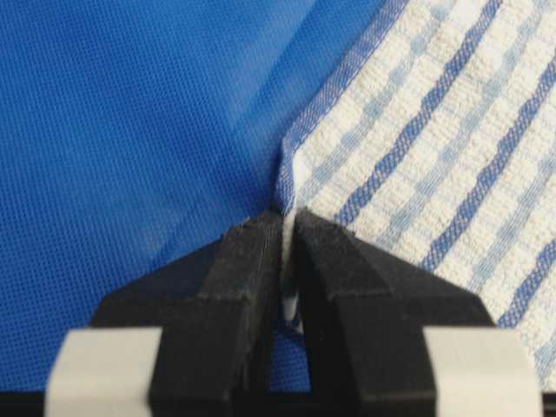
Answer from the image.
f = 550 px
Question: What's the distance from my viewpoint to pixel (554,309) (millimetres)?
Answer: ~162 mm

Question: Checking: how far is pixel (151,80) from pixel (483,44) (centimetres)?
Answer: ~9.7 cm

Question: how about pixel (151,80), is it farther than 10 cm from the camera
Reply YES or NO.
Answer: YES

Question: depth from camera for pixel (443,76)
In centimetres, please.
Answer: ~16.0 cm

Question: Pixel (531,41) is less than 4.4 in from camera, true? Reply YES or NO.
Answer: NO

